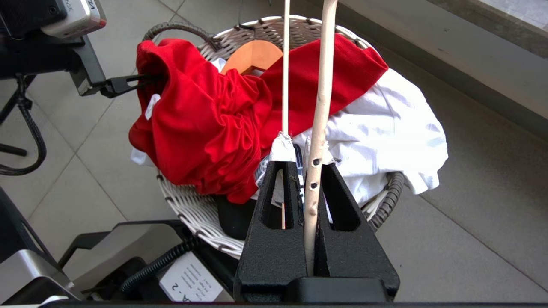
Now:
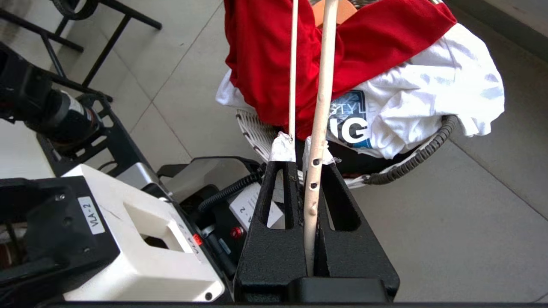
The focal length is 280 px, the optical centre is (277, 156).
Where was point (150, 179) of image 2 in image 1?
[39, 272]
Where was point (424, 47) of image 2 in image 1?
[358, 95]
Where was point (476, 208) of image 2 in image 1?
[433, 250]
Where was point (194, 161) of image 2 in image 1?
[118, 227]
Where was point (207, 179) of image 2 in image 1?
[133, 250]
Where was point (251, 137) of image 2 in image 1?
[176, 201]
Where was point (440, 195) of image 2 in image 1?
[395, 239]
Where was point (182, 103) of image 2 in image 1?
[112, 153]
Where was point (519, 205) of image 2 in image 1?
[473, 243]
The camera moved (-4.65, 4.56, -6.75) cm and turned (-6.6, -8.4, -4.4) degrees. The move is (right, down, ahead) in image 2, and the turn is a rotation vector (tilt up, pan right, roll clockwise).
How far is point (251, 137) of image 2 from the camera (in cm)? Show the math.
Same point in image 1: (176, 201)
Lens distortion: small
Corrected for the turn = (176, 201) rotated by (6.6, 8.4, 4.4) degrees = (219, 161)
Disparity in x = 219 − 251 = -32 px
Pixels from centre = 219 − 277 = -58 px
Depth = (focal length × move right − pixels from centre × move ahead) ÷ disparity = (280 × (-4.65) − (-58) × (-6.75)) ÷ (-32) = (-1302 − 391.5) ÷ (-32) = -1693.5 ÷ (-32) = 52.9 cm
